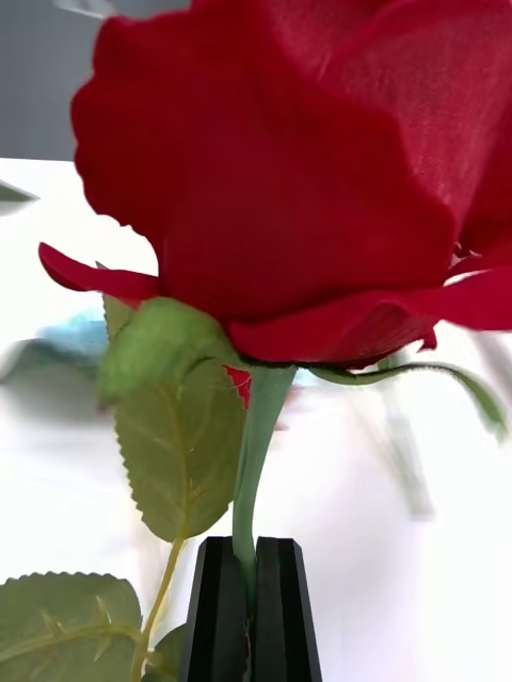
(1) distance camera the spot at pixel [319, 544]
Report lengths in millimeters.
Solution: 375 mm
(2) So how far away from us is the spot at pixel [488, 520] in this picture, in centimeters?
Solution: 48.1 cm
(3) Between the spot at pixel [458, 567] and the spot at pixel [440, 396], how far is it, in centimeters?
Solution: 20.2 cm
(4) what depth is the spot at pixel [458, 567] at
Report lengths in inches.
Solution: 17.0 in
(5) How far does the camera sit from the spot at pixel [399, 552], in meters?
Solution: 0.408 m
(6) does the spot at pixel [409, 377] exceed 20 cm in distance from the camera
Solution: yes
